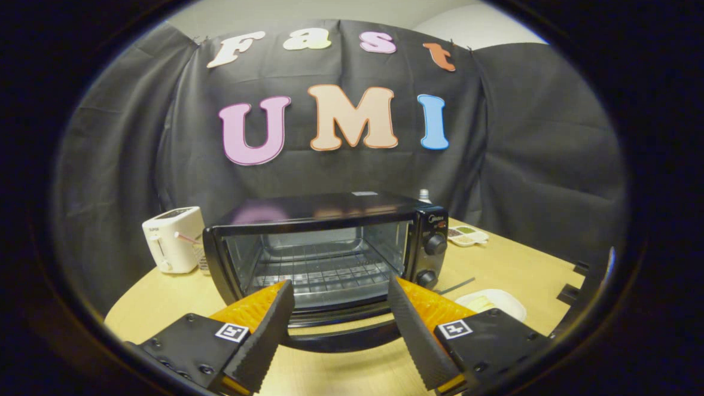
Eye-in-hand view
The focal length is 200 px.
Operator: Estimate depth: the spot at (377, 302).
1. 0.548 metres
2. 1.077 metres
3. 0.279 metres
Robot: 3
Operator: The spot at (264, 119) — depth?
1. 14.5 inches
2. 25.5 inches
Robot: 2
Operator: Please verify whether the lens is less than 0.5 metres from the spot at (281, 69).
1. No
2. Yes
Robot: 1
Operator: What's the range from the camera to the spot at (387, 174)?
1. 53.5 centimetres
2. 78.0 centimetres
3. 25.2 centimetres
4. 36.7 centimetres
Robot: 2
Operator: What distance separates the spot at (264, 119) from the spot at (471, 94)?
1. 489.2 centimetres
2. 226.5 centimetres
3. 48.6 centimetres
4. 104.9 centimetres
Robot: 4
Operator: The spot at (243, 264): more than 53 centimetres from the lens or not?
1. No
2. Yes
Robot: 1
